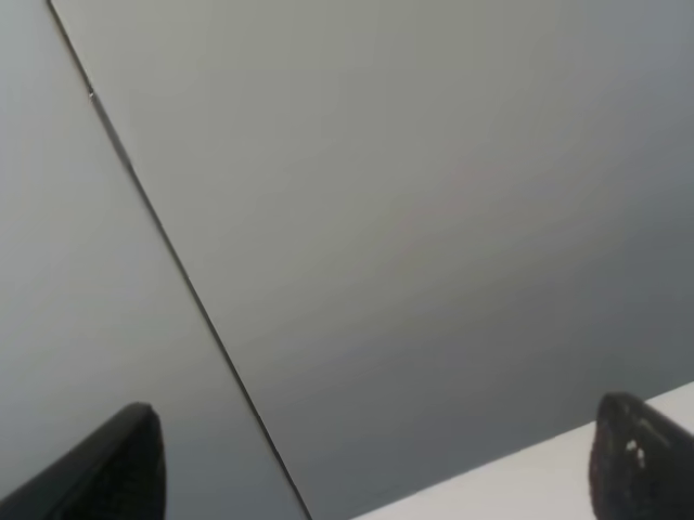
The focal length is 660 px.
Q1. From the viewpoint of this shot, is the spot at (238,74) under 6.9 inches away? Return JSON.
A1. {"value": false}

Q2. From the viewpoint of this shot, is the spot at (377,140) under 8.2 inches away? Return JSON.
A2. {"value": false}

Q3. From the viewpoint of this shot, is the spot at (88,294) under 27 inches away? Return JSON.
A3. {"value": true}

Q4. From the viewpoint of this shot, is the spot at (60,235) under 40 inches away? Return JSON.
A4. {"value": true}

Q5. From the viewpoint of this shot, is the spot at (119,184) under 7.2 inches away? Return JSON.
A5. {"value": false}

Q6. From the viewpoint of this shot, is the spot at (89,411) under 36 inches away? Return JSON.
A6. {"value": true}

